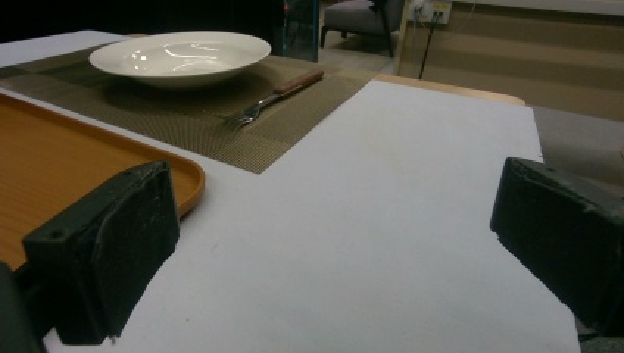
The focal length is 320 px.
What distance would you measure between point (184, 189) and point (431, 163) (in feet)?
0.619

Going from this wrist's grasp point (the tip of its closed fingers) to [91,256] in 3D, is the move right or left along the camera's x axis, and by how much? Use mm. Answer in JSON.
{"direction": "left", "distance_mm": 47}

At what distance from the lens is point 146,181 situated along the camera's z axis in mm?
73

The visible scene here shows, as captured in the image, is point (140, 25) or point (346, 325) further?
point (140, 25)

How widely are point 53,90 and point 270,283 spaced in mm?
389

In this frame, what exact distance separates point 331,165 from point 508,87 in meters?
1.371

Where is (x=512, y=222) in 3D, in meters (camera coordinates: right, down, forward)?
(0.051, 0.012, 0.081)

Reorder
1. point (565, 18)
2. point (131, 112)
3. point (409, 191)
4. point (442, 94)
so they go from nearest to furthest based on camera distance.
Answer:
point (409, 191) → point (131, 112) → point (442, 94) → point (565, 18)

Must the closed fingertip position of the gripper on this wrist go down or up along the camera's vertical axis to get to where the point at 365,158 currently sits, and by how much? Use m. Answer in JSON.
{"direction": "up", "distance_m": 0.022}

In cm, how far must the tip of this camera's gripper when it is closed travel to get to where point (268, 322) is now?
7.2

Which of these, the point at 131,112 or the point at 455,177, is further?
the point at 131,112

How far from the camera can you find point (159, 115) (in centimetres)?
32.5

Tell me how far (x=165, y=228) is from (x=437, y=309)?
0.420 feet

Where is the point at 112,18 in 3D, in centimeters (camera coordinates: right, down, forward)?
(-68.1, -54.1, 108.7)

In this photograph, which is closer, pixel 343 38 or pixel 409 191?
pixel 409 191

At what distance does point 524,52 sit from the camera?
1.233 meters

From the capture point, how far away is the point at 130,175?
0.245 feet

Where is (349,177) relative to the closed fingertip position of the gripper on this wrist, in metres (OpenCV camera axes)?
(0.020, -0.006, 0.129)

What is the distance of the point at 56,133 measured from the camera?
0.916ft

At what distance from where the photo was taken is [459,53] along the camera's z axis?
132.4 cm

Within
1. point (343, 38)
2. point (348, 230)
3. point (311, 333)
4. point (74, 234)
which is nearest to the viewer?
point (74, 234)

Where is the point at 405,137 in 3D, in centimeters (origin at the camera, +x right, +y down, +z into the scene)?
(8.7, -3.6, 29.6)

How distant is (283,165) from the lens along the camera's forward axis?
0.827 ft

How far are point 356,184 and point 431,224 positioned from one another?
0.059 metres

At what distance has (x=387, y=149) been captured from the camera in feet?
0.912

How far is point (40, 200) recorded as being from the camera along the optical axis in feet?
0.671

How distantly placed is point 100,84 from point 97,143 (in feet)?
0.580
